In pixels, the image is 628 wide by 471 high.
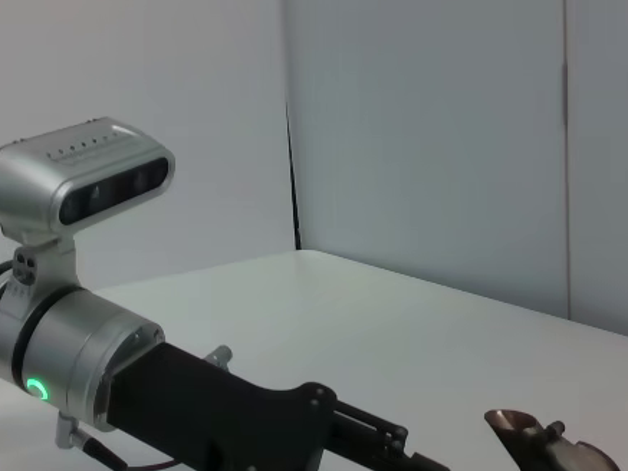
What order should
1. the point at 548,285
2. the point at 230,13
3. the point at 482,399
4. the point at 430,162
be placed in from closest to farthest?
the point at 482,399 → the point at 548,285 → the point at 430,162 → the point at 230,13

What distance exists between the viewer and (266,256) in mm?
1010

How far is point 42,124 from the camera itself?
0.854 metres

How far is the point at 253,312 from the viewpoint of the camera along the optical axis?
787mm

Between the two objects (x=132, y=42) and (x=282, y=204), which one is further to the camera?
(x=282, y=204)

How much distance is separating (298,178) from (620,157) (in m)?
0.440

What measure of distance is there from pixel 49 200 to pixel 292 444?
0.472ft

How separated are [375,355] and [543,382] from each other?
0.126 m

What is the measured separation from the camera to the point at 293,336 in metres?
0.709

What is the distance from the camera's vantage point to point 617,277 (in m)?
0.672

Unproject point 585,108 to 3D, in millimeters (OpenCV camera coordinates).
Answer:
(203, -95, 671)

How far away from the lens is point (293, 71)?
98.5cm

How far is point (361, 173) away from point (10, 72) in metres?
0.364

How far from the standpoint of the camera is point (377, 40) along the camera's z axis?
0.858m

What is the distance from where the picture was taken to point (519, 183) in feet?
2.423

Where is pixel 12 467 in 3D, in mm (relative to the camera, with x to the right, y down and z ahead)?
(-176, 135, 499)

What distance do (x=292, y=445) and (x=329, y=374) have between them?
0.868 feet

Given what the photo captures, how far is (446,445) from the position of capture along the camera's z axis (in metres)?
0.500

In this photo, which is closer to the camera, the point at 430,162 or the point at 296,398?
the point at 296,398

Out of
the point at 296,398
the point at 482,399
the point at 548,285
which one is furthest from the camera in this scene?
the point at 548,285

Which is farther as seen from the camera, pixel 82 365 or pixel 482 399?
pixel 482 399

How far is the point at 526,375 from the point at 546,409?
0.195ft

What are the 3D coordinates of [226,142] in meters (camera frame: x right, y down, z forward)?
(-0.097, -0.103, 0.963)
